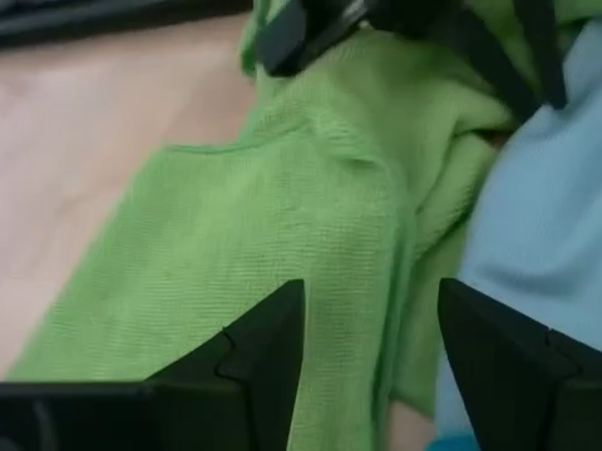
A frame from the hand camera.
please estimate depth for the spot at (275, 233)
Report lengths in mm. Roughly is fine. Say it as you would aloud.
One hundred thirty-six millimetres.

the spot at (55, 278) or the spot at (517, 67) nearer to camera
The spot at (517, 67).

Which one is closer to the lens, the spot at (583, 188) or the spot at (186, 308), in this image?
The spot at (583, 188).

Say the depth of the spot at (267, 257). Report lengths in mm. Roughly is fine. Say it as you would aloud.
One hundred thirty-four millimetres.

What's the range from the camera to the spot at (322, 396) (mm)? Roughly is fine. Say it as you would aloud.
One hundred fifteen millimetres.

